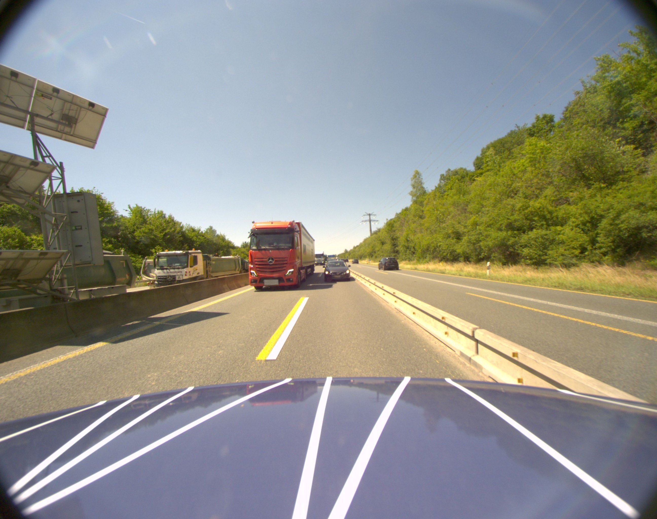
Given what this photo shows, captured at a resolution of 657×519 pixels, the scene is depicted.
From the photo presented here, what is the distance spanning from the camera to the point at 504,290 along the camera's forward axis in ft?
33.1

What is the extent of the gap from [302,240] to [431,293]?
8.57m

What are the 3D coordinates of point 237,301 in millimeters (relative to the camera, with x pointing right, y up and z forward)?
(-3967, -1690, 9946)

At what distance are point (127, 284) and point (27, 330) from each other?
719 centimetres

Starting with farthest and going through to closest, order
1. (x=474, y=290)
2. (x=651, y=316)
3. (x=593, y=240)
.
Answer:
(x=593, y=240), (x=474, y=290), (x=651, y=316)

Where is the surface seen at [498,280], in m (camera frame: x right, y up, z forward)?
(9.79, -1.09, 13.36)

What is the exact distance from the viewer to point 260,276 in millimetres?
11777

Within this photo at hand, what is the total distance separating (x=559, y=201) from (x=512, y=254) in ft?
16.1

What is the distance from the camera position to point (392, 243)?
46046 mm

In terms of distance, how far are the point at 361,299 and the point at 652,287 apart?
31.0 ft

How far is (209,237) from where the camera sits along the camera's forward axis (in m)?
59.7

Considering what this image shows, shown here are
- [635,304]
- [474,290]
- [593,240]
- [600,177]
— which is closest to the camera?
[635,304]

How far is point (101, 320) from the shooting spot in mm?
5875

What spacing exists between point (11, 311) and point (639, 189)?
2310 cm

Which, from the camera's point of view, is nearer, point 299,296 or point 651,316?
point 651,316

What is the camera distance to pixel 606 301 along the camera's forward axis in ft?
24.1

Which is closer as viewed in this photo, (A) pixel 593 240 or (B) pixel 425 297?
(B) pixel 425 297

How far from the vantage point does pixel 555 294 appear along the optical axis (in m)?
8.78

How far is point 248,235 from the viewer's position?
12.3 meters

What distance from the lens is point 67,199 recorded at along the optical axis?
639 cm

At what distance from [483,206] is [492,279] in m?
14.3

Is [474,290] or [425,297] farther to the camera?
[474,290]

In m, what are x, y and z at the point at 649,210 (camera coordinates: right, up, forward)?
(13.61, 2.20, 9.83)
